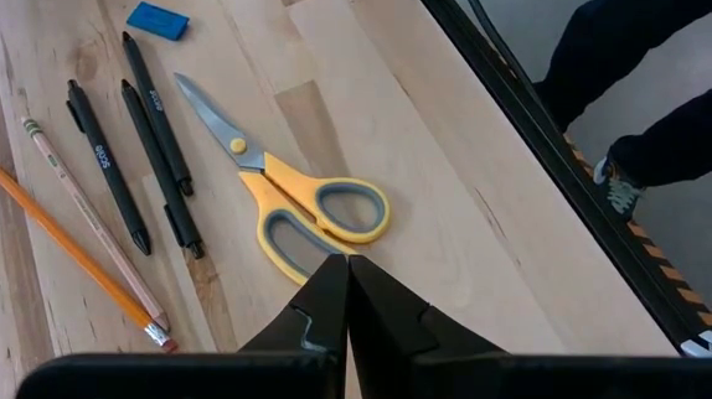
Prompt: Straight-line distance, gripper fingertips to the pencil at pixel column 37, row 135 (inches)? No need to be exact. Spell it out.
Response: eleven inches

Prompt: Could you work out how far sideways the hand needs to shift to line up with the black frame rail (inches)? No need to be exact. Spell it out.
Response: eight inches right

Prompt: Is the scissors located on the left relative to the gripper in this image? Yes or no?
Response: yes

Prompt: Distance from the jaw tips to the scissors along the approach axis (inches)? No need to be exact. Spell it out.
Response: six inches

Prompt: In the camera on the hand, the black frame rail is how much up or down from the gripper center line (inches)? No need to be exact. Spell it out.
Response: three inches down

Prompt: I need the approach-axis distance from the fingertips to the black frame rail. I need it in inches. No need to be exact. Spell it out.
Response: three inches

